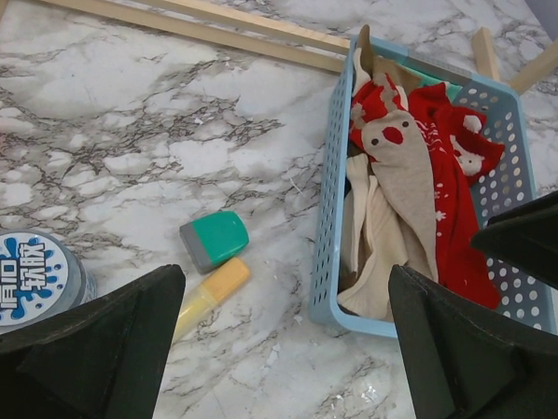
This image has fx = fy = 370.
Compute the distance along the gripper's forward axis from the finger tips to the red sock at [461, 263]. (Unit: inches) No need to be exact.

4 in

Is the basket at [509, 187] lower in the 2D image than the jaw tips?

No

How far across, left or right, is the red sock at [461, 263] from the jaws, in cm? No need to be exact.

15 cm to the right

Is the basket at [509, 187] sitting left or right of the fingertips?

Right

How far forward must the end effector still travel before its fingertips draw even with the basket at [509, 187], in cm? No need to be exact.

20 cm

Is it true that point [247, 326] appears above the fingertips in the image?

No

